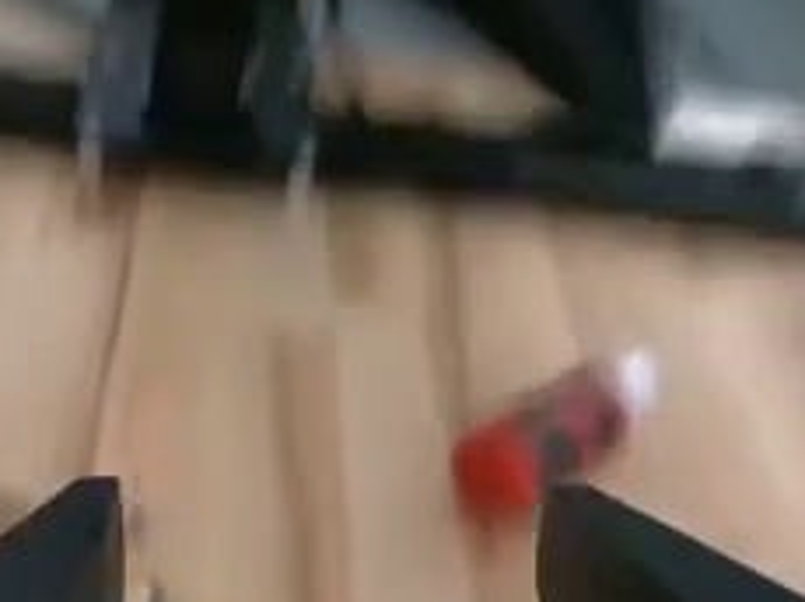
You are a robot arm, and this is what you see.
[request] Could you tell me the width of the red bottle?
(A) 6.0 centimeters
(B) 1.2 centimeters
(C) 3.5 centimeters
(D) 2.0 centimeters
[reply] C
